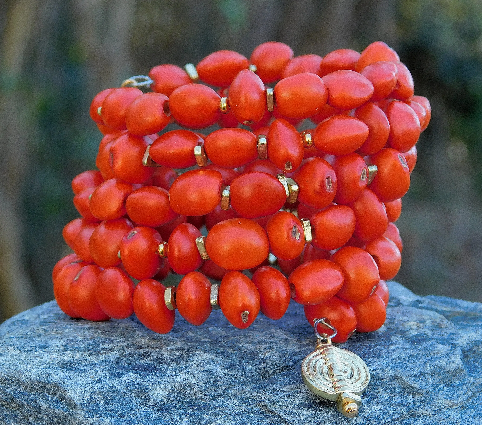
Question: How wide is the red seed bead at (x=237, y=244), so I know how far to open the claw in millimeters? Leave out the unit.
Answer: 10

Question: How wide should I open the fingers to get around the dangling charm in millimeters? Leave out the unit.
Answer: 11

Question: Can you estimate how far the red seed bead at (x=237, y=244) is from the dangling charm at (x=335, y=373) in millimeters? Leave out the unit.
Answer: 30

